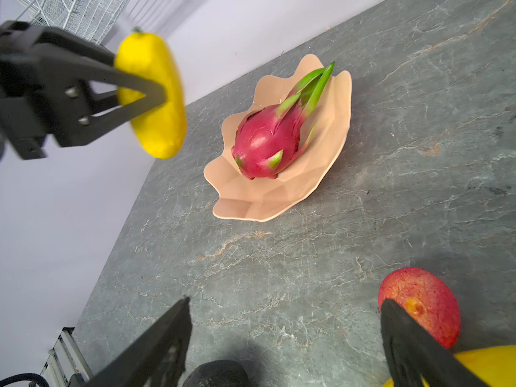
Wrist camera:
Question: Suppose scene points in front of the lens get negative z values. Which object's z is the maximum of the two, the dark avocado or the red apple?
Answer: The red apple

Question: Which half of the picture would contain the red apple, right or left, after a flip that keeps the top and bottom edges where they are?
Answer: Left

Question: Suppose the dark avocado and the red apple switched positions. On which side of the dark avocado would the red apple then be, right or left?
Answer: Left

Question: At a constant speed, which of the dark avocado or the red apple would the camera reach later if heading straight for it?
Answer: The dark avocado

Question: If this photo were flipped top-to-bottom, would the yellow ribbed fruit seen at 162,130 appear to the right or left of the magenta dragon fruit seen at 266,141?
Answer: Left

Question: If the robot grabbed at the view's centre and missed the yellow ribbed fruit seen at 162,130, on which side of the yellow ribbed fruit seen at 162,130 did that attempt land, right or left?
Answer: Right

